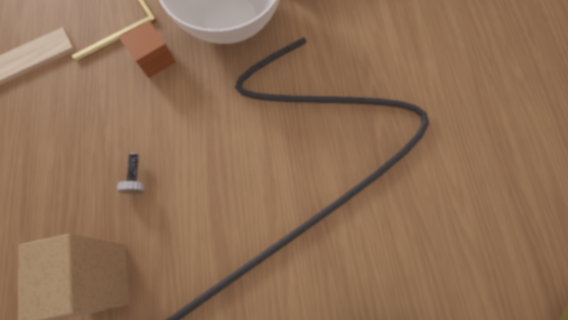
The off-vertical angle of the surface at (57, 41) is 90°.
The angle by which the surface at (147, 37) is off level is 0°.
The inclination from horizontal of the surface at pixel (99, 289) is 90°.
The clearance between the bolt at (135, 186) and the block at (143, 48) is 7.3 cm.
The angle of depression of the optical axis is 73°.
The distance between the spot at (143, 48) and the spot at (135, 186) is 11.4 cm.
